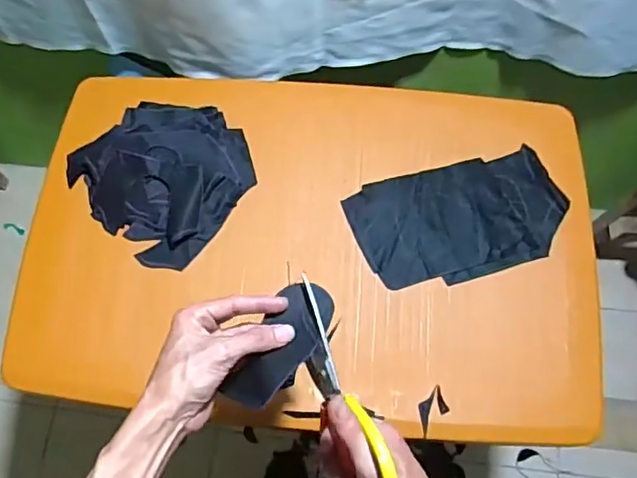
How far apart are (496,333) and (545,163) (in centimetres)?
25.2

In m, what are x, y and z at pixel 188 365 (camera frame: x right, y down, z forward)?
(-0.103, 0.100, 0.447)

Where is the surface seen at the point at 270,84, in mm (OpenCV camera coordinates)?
(-74, -238, 877)

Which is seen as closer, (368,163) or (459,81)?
(368,163)

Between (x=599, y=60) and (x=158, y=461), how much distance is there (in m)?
0.88

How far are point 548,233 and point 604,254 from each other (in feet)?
2.95

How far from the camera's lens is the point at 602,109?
1231 millimetres

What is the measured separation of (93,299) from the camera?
2.453 ft

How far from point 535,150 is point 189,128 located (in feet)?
1.60

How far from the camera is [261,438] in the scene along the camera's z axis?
4.485 ft

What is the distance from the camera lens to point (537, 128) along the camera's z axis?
818 millimetres

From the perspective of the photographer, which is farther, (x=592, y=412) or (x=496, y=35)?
(x=496, y=35)

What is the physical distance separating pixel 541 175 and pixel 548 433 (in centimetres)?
34.1

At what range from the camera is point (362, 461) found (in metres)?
0.43

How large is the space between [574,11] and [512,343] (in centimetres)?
49.4

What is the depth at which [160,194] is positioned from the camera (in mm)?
763

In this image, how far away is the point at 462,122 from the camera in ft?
2.66

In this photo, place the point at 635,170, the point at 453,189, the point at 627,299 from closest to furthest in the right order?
the point at 453,189 < the point at 635,170 < the point at 627,299

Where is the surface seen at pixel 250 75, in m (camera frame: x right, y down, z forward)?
(-0.115, -0.274, 0.952)

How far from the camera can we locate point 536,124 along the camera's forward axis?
819 millimetres

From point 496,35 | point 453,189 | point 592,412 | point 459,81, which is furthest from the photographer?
point 459,81

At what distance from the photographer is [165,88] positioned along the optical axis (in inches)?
34.15
